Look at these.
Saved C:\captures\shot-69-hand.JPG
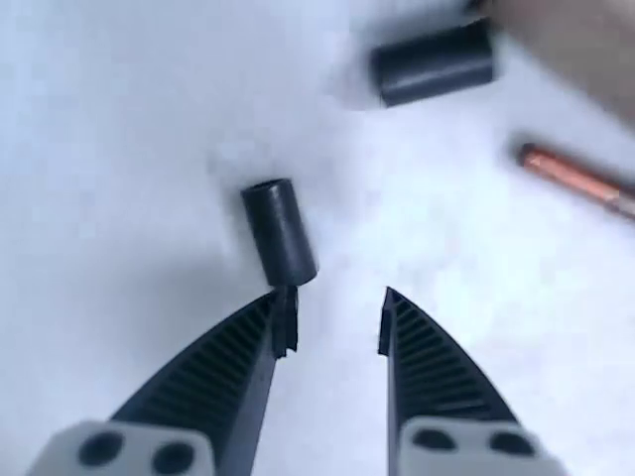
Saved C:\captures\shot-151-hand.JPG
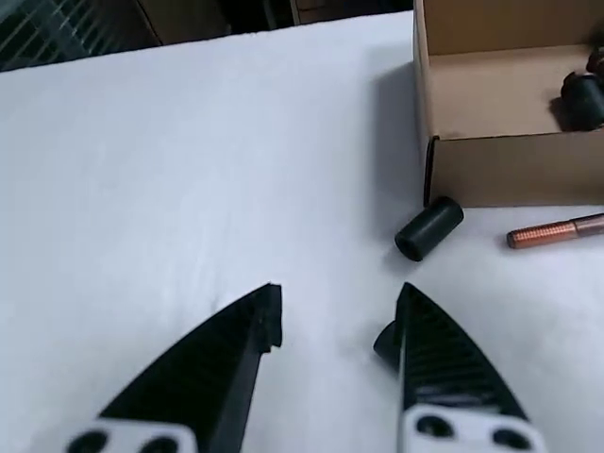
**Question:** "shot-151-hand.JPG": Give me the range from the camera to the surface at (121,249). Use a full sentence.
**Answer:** The depth of the surface at (121,249) is 259 mm.

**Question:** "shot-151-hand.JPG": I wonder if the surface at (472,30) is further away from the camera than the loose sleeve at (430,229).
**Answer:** Yes

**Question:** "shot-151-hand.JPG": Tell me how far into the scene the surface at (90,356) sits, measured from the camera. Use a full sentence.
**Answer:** The surface at (90,356) appears at a camera distance of 218 mm.

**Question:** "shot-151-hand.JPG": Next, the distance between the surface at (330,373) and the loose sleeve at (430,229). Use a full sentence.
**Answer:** In the real scene, the surface at (330,373) and the loose sleeve at (430,229) are separated by 84 mm, point to point.

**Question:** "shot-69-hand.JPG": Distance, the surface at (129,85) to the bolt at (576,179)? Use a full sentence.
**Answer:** Going straight from the surface at (129,85) to the bolt at (576,179) covers 145 mm.

